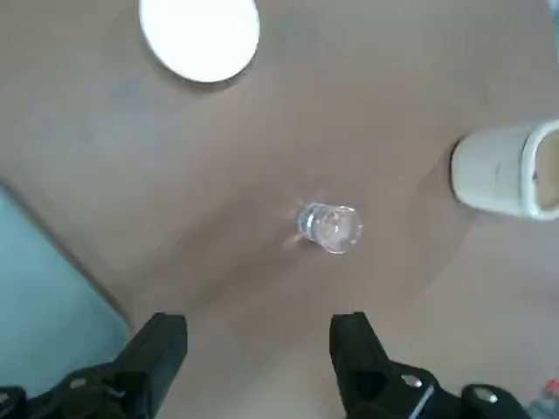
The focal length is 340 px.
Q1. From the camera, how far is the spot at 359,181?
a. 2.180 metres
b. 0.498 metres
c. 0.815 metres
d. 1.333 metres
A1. b. 0.498 metres

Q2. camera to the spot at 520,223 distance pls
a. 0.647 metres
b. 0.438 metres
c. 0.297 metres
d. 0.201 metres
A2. a. 0.647 metres

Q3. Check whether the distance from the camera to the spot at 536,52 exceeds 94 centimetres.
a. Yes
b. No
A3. b. No

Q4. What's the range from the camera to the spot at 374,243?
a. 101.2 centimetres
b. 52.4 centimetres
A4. b. 52.4 centimetres

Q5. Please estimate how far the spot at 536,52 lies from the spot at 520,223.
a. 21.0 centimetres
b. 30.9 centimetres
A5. b. 30.9 centimetres

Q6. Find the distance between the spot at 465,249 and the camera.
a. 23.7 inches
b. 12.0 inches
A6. a. 23.7 inches

